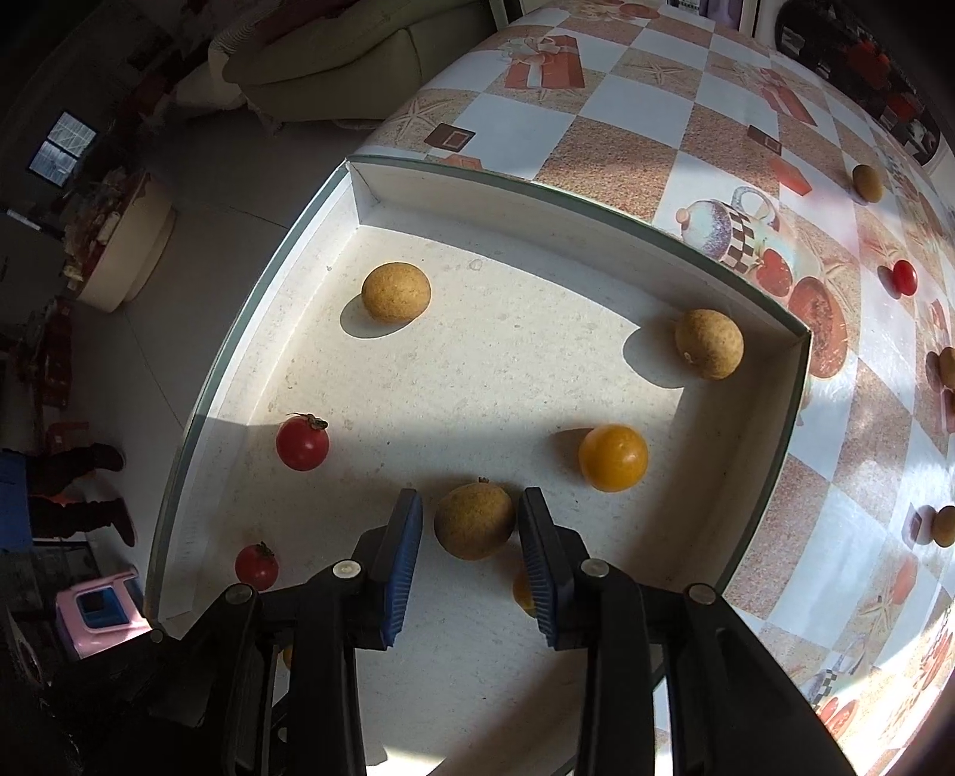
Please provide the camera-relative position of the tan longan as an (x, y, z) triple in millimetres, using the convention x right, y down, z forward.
(2, 35, 110)
